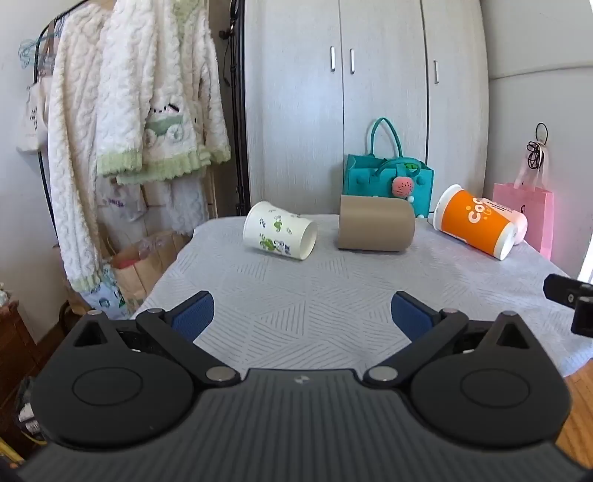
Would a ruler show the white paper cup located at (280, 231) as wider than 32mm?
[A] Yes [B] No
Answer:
A
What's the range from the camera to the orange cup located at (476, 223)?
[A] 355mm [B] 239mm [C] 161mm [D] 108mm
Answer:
A
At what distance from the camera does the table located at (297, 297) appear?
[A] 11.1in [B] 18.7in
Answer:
A
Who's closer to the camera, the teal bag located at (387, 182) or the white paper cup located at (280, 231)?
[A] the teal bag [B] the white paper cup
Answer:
B
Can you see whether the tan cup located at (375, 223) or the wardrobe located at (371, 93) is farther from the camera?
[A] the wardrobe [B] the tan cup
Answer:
A
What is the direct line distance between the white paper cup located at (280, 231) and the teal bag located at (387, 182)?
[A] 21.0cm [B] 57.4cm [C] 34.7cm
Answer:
B
